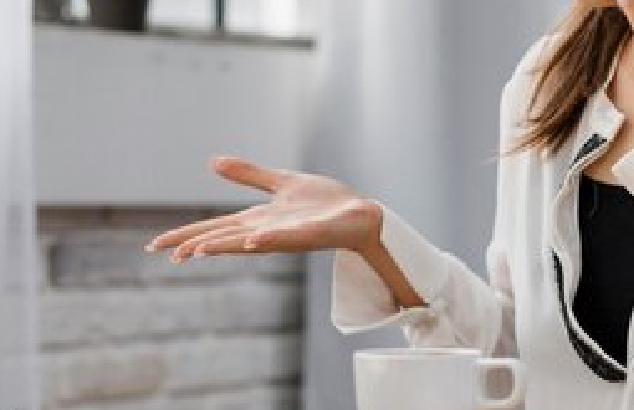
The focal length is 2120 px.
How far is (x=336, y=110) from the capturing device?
3260mm

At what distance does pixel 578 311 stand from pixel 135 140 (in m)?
1.35

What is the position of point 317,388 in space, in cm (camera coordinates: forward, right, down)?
(327, 0, 28)

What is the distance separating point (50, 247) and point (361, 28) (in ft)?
2.19

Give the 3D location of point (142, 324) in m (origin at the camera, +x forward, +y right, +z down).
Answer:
(3.02, -0.25, 0.17)

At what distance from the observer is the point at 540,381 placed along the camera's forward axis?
175cm

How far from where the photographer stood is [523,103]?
1909 millimetres

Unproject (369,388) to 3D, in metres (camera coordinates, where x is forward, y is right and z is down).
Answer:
(1.27, 0.03, 0.11)

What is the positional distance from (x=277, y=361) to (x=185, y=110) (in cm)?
45

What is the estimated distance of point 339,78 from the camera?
3.26 metres

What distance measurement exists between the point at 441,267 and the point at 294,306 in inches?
65.3

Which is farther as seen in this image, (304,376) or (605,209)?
(304,376)

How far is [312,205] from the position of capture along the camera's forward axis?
5.14 feet

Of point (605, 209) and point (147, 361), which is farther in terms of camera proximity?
point (147, 361)

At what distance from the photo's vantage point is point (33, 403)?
2628 mm

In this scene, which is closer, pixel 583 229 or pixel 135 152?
pixel 583 229

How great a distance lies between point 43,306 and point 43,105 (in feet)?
0.88

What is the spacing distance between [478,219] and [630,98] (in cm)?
145

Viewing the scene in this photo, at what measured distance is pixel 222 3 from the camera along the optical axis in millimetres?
3288

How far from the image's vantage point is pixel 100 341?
2946 millimetres

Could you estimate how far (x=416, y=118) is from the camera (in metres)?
3.21
